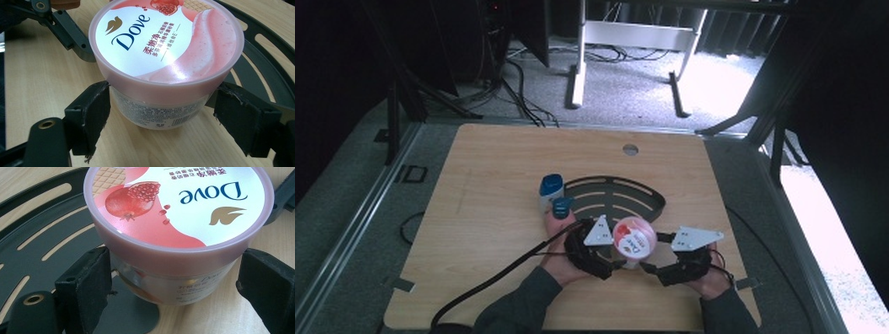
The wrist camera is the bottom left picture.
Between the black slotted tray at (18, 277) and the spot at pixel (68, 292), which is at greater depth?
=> The black slotted tray at (18, 277)
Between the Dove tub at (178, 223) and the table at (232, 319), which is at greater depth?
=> The table
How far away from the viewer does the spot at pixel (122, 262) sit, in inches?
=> ~3.3 in
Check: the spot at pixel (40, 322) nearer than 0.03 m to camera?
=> Nope
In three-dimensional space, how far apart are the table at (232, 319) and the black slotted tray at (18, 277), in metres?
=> ~0.224 m
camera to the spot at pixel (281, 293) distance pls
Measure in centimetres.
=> ~6.5 cm
